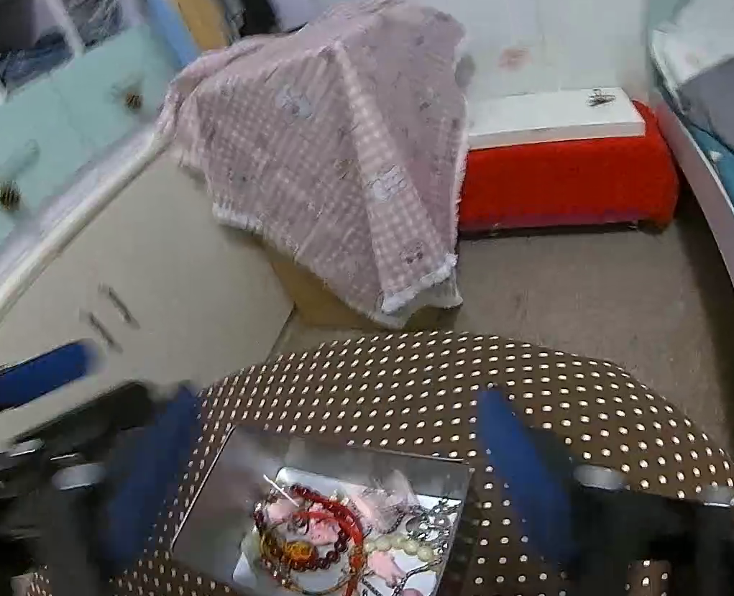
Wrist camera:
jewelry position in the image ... column 339, row 546
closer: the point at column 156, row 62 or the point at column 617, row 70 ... the point at column 156, row 62
